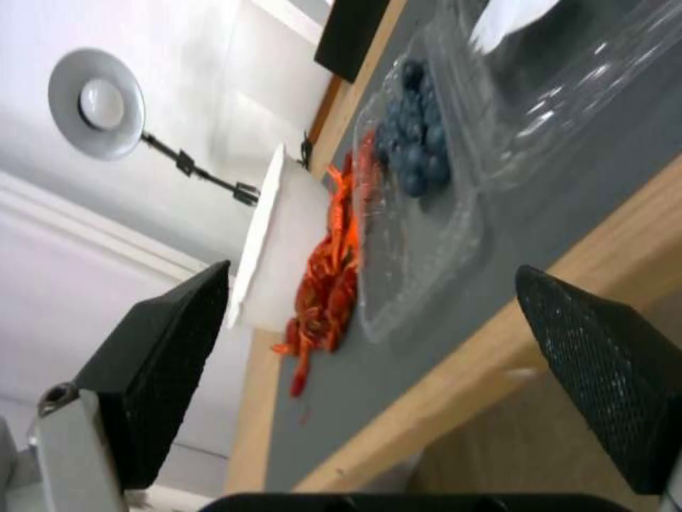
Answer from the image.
the spot at (349, 429) distance to camera: 28.4 cm
measured depth of the spot at (620, 158): 13.8 cm
the spot at (306, 312) vs the spot at (451, 336) nearer: The spot at (451, 336)
the spot at (181, 195) distance from lens: 100.8 cm
the spot at (96, 334) camera depth: 94.5 cm
